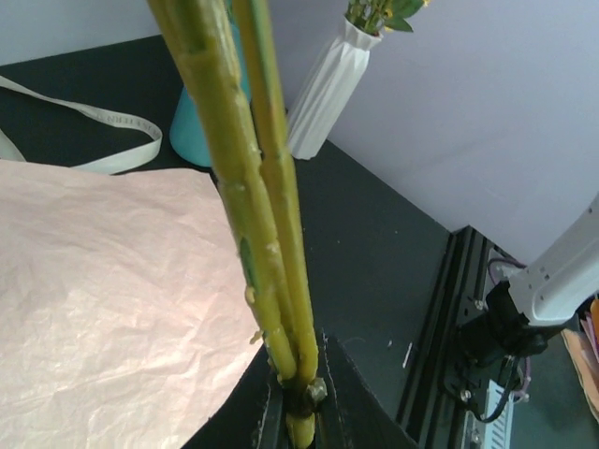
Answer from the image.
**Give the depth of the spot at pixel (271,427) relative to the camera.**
6.2 cm.

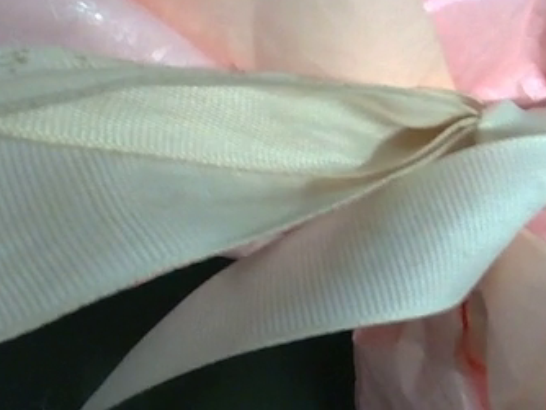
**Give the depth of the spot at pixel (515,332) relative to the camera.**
8.9 cm.

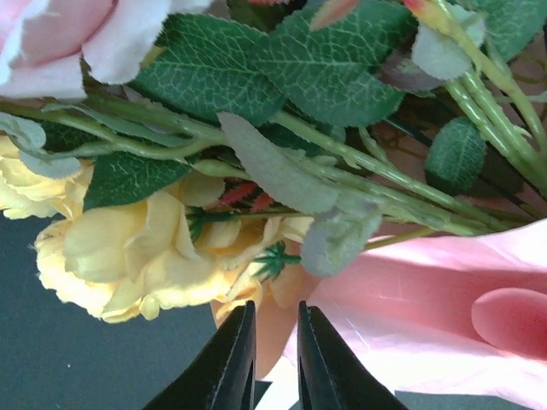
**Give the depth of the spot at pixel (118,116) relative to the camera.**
9.3 cm.

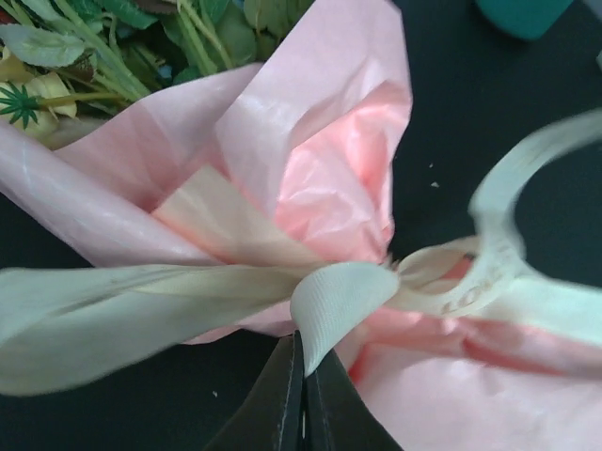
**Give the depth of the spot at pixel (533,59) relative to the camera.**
43.3 cm.

